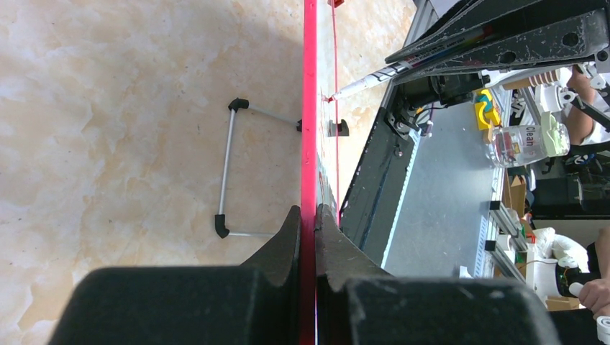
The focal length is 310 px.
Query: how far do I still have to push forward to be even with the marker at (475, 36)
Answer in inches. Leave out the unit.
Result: 4.7
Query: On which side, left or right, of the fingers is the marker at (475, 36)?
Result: right
